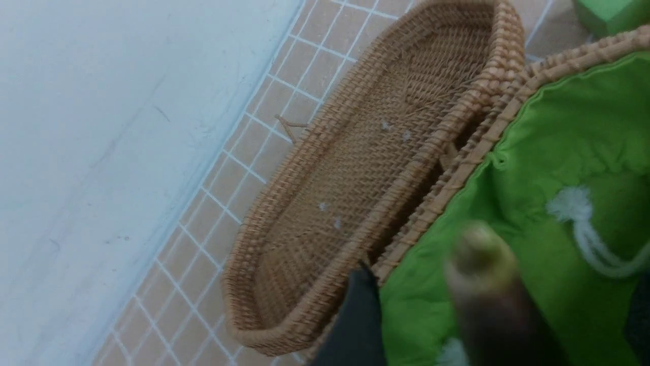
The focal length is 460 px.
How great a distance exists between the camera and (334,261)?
10.71 inches

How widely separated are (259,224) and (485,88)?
23.0cm

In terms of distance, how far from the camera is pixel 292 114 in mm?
491

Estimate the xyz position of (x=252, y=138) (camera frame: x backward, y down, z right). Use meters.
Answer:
(-0.515, -0.057, -0.085)

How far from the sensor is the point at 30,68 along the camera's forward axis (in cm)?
38.4

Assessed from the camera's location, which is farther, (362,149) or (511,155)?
(362,149)

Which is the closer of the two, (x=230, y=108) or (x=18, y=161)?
(x=18, y=161)

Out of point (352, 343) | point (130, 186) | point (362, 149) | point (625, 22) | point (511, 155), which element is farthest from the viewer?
point (130, 186)

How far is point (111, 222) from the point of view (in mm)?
501

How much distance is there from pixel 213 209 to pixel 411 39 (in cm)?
27.9

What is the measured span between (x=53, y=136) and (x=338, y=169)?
26.3 centimetres

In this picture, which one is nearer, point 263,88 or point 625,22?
point 625,22

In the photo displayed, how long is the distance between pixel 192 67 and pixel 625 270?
16.44 inches

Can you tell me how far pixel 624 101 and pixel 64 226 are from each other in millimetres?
484

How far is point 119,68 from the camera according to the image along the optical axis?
1.422 feet

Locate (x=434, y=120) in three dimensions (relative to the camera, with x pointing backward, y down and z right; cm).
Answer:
(-34.6, -5.1, 8.0)

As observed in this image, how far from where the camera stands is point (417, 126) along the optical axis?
0.359 meters

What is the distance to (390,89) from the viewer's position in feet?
1.272

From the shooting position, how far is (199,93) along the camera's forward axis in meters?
0.500

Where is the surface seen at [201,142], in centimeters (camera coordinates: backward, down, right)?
(-53.0, -5.3, -14.6)

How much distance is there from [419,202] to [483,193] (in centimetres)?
4.2

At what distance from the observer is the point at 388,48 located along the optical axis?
15.62 inches

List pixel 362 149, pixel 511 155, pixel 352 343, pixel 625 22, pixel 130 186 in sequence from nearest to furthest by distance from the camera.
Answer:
pixel 352 343 < pixel 511 155 < pixel 625 22 < pixel 362 149 < pixel 130 186
